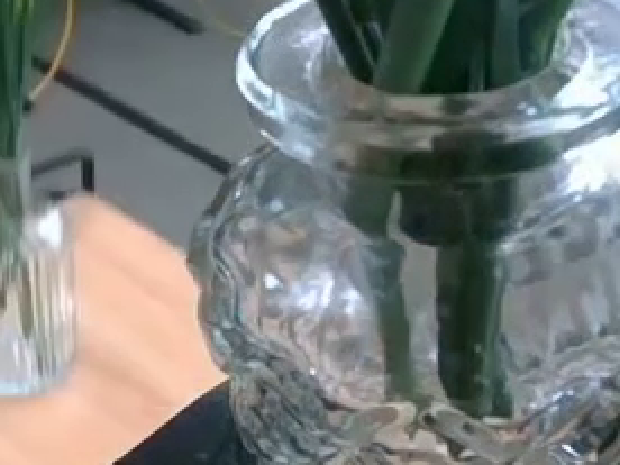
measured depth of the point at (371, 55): 6.7 centimetres.
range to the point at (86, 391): 40.4 centimetres.
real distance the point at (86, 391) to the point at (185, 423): 34.0 centimetres.
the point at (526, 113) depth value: 6.3 centimetres.
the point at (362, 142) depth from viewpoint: 6.5 centimetres.
